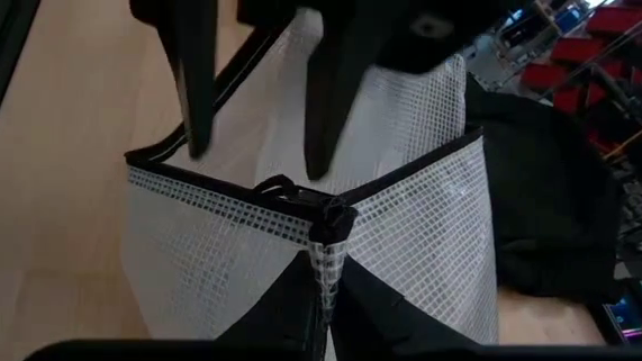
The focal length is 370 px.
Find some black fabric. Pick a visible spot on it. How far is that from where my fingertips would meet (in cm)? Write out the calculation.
Where the fingertips would meet: at (321, 266), depth: about 10.9 cm
Black fabric: at (551, 183), depth: about 49.4 cm
Forward = object depth - fingertip depth = 49.4 - 10.9 = 38.5 cm
Right of the fingertips: about 35.1 cm
Down from the fingertips: about -4.6 cm
Straight-line distance = sqrt(forward^2 + right^2 + down^2) = sqrt(38.5^2 + 35.1^2 + (-4.6)^2) = 52.3 cm
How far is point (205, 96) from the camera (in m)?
0.11
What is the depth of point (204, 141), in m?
0.12
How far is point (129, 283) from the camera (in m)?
0.21
